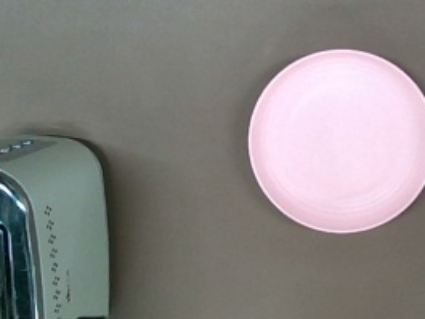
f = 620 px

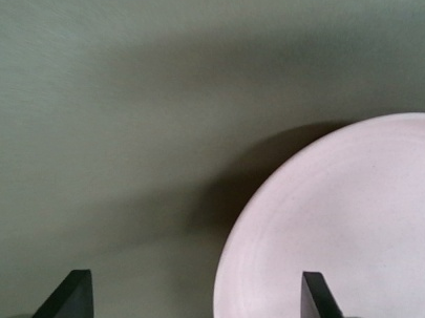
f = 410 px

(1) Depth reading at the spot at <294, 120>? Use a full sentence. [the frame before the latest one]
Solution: The spot at <294, 120> appears at a camera distance of 0.666 metres.
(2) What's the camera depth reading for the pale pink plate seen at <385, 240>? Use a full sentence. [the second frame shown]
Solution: The distance between the lens and the pale pink plate seen at <385, 240> is 0.246 metres.
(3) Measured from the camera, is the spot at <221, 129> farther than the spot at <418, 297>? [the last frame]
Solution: no
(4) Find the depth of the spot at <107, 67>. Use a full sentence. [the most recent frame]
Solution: From the look of it, the spot at <107, 67> is 0.207 metres from the camera.
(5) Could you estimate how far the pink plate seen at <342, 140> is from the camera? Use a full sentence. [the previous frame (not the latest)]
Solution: The distance from the camera to the pink plate seen at <342, 140> is 0.659 metres.
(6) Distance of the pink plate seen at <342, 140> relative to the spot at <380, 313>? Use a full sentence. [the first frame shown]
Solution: The straight-line distance between the spot at <380, 313> and the pink plate seen at <342, 140> is 0.205 metres.
